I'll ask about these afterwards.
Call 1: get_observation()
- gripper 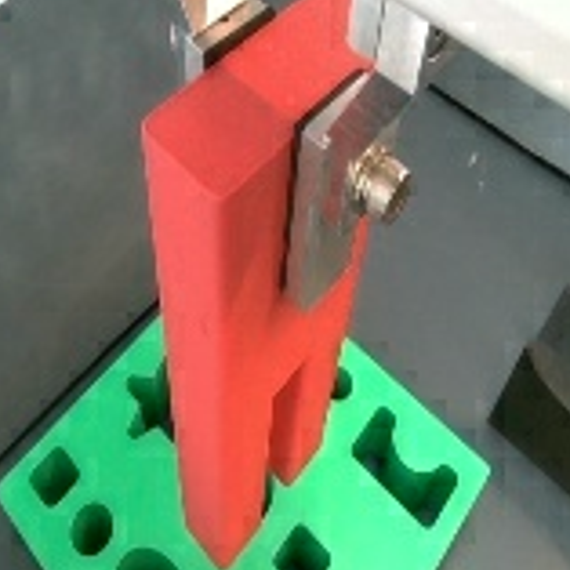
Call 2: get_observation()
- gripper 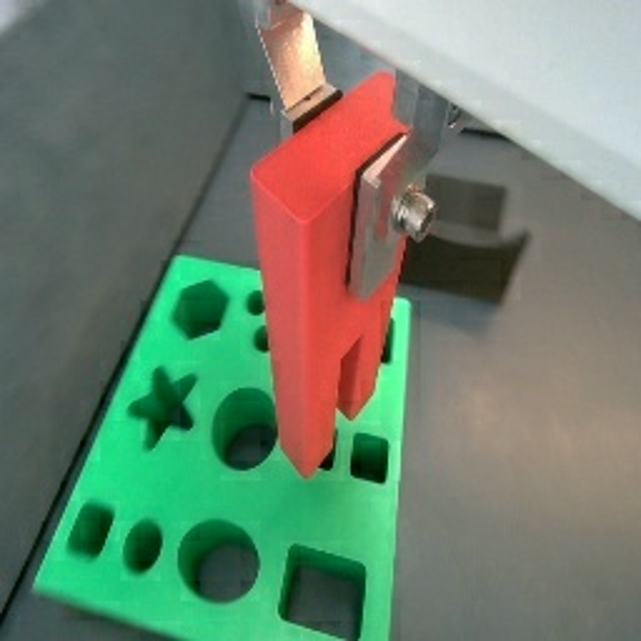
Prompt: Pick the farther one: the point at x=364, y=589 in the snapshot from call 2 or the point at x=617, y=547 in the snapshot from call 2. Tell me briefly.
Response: Farther: the point at x=617, y=547 in the snapshot from call 2

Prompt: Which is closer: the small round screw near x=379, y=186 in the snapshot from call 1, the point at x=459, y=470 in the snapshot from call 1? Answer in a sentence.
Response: Pretty sure it's the small round screw near x=379, y=186 in the snapshot from call 1.

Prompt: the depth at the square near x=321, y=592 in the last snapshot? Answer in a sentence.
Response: The camera is 0.292 m from the square near x=321, y=592 in the last snapshot.

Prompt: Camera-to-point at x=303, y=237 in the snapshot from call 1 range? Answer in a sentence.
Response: The camera is 0.131 m from the point at x=303, y=237 in the snapshot from call 1.

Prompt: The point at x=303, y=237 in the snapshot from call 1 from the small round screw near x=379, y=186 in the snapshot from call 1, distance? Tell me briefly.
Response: Looks like 0.020 m.

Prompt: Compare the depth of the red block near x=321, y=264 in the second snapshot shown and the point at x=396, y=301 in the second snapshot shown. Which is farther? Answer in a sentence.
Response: The point at x=396, y=301 in the second snapshot shown is the farther one.

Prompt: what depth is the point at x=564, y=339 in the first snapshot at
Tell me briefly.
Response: 0.472 m, roughly.

